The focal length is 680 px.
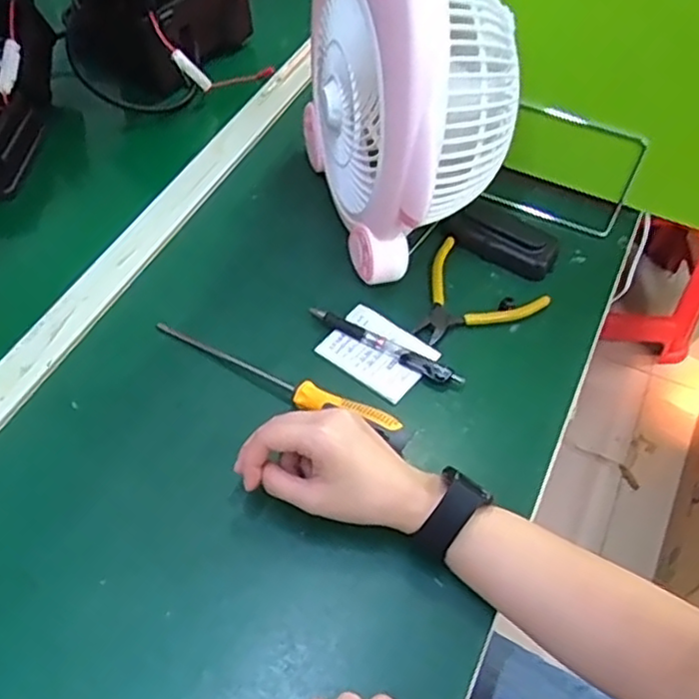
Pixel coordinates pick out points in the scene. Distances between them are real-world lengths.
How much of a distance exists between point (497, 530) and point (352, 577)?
10.5 cm

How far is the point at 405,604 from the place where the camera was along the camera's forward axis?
45.1 centimetres

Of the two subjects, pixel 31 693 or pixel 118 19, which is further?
pixel 118 19

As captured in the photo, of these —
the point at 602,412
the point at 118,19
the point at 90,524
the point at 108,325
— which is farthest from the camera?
the point at 602,412

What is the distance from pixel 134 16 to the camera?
78.7 centimetres

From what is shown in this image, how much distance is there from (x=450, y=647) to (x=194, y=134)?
0.665m

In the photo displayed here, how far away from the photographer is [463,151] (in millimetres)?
544

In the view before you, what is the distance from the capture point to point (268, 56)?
0.901 m

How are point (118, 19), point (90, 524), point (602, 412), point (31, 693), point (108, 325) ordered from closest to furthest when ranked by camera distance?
point (31, 693) < point (90, 524) < point (108, 325) < point (118, 19) < point (602, 412)

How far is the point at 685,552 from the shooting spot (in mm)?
1047

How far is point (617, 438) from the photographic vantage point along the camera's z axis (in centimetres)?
128.1

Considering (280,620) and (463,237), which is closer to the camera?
(280,620)

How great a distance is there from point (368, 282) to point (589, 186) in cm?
24.3

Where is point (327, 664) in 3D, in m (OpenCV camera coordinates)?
(-0.015, 0.206, 0.427)

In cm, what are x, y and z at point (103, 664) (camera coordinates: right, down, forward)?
(-16.0, 20.5, 42.2)

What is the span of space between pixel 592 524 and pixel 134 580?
988 mm

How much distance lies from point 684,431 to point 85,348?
114.0 cm

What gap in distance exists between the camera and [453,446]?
53.7cm

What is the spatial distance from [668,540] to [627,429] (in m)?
0.220

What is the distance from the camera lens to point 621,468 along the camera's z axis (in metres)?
1.255

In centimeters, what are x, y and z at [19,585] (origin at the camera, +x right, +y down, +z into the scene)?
(-22.7, 16.2, 45.1)

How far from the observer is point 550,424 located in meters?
0.580

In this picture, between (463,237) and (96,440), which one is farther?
(463,237)
